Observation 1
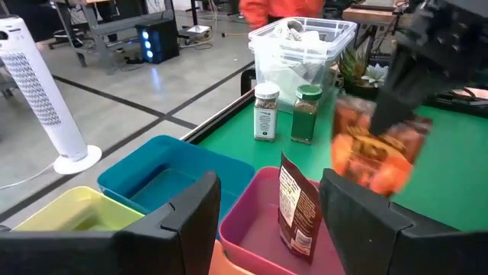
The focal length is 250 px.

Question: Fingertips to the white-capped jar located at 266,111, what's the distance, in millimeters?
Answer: 361

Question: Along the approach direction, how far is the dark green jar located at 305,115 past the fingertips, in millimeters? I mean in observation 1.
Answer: 344

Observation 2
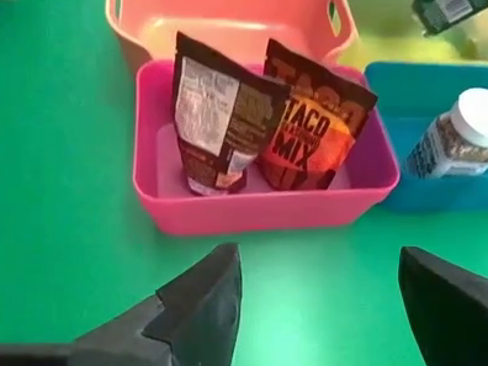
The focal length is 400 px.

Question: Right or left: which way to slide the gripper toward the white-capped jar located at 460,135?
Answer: right

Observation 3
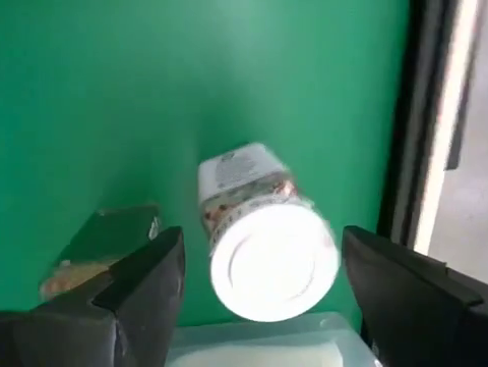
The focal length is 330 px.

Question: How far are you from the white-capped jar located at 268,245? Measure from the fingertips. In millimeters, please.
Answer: 4

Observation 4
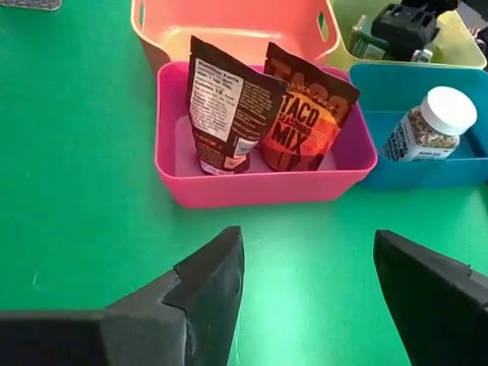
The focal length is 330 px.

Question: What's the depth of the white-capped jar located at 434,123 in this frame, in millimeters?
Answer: 275

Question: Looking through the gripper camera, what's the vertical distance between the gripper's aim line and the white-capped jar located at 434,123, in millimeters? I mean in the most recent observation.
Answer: up 8

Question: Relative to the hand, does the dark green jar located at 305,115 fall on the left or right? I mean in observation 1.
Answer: right

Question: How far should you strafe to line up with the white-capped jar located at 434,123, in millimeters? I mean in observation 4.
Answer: right 116

